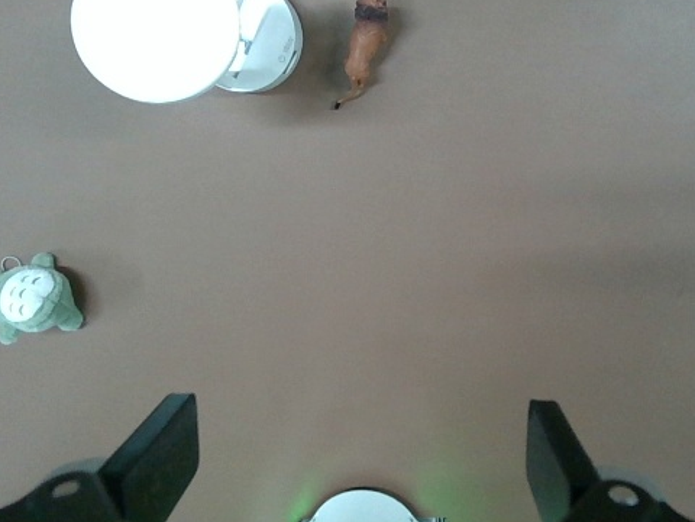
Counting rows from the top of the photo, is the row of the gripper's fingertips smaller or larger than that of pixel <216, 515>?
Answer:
The row number is smaller for the gripper's fingertips.
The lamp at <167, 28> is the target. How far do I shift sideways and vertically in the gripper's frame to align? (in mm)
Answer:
It's 156 mm left and 178 mm up.
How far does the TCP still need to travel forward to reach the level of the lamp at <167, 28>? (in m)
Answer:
That'd be 0.253 m.
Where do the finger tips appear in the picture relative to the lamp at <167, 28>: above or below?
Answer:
The finger tips appear below the lamp at <167, 28> in the picture.
